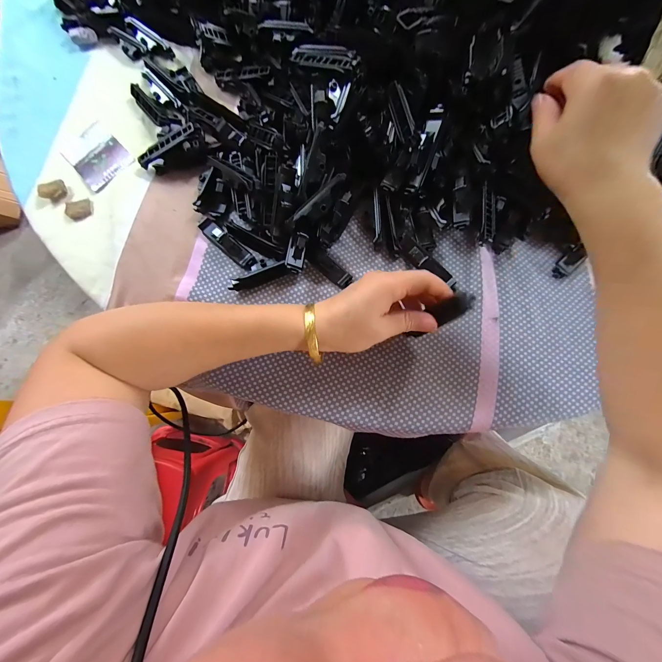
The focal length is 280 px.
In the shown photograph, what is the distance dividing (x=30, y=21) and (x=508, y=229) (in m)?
0.694

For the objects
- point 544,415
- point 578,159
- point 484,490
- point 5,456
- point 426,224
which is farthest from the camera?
point 484,490

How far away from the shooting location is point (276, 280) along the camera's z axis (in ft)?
1.010

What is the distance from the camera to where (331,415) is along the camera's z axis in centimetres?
27.6

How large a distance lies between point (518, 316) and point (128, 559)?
14.54 inches

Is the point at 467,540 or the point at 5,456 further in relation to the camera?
the point at 467,540

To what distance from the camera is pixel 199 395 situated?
1.307 ft

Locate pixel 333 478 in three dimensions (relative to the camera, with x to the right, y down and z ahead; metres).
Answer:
(0.004, 0.200, 0.385)

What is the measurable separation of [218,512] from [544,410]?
32.9cm

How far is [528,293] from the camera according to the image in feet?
0.997

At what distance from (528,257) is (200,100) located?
42.8 cm

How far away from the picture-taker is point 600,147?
0.653 feet

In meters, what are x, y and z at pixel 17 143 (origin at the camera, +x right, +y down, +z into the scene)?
(-0.389, -0.233, 0.353)

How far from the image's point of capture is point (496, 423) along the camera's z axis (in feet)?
0.900

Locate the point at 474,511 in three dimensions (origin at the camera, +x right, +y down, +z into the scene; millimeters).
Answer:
(178, 223, 352)

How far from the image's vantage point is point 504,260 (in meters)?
0.313

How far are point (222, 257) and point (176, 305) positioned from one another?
97mm

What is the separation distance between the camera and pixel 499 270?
1.017ft

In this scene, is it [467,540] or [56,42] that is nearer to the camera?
[467,540]

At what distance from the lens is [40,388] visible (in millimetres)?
221

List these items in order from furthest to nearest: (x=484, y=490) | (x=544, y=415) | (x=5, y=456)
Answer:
(x=484, y=490) → (x=544, y=415) → (x=5, y=456)

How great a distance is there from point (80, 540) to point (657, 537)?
0.336m
